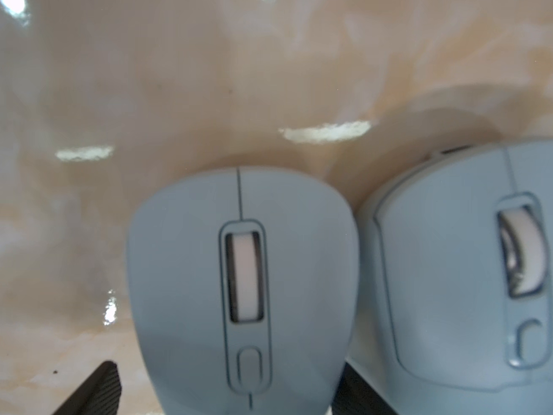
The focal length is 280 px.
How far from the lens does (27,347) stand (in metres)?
0.092

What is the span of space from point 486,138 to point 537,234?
0.028m

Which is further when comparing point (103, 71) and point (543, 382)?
point (543, 382)

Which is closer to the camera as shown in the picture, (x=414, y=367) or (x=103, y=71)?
(x=103, y=71)

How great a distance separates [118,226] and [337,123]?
0.222ft

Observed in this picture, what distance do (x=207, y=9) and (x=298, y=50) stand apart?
0.022 m

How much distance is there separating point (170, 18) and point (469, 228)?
0.265ft

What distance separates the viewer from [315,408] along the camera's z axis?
0.248ft

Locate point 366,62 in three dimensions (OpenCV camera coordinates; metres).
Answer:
(0.020, -0.032, 0.074)

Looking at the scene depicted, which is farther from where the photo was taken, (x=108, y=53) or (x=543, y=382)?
(x=543, y=382)

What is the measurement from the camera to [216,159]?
76 millimetres

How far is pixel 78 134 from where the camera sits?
65 mm

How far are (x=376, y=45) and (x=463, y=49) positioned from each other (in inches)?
0.84

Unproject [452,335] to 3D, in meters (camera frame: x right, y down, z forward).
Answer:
(0.042, 0.029, 0.078)

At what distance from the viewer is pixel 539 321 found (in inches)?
3.05

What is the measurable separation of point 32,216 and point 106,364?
0.048 metres

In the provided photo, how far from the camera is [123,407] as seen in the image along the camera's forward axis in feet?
0.385

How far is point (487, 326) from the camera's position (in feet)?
0.251

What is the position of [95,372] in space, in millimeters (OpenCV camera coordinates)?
(-53, 46, 74)

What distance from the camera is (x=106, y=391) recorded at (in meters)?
0.076

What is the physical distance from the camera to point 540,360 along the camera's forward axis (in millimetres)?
80
